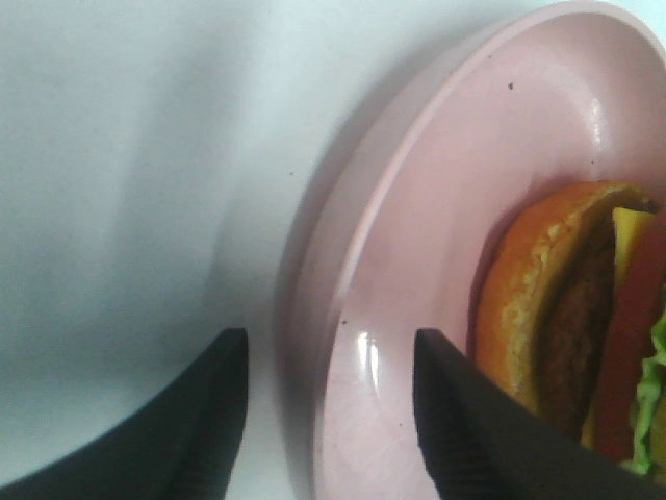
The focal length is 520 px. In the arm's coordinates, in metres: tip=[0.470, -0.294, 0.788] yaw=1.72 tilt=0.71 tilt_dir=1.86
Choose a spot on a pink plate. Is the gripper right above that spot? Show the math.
Pink plate: at (416, 261)
Where the gripper would land: (297, 342)
Error right in the picture ≈ 0.053 m
Error up in the picture ≈ 0.007 m
Picture right, in the arm's axes = (cos(yaw), sin(yaw)) = (cos(1.72), sin(1.72)) = (-0.149, 0.989)
Picture up, in the arm's axes = (-sin(yaw), cos(yaw)) = (-0.989, -0.149)
Move = error right * picture right + error up * picture up = 0.053 * (-0.149, 0.989) + 0.007 * (-0.989, -0.149) = (-0.015, 0.051) m
Goal = tip + move = (0.470, -0.294) + (-0.015, 0.051) = (0.455, -0.243) m
Length of the move = sqrt((-0.015)^2 + 0.051^2) = 0.053 m
Lined up (within 0.02 m)? 0.053 >= 0.02, so no
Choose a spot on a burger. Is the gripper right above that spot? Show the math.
Burger: at (567, 333)
Where the gripper would land: (297, 342)
Error right in the picture ≈ 0.083 m
Error up in the picture ≈ -0.012 m
Picture right, in the arm's axes = (cos(yaw), sin(yaw)) = (cos(1.72), sin(1.72)) = (-0.149, 0.989)
Picture up, in the arm's axes = (-sin(yaw), cos(yaw)) = (-0.989, -0.149)
Move = error right * picture right + error up * picture up = 0.083 * (-0.149, 0.989) + (-0.012) * (-0.989, -0.149) = (0.000, 0.084) m
Goal = tip + move = (0.470, -0.294) + (0.000, 0.084) = (0.470, -0.210) m
Length of the move = sqrt(0.000^2 + 0.084^2) = 0.084 m
Lined up (within 0.02 m)? 0.084 >= 0.02, so no
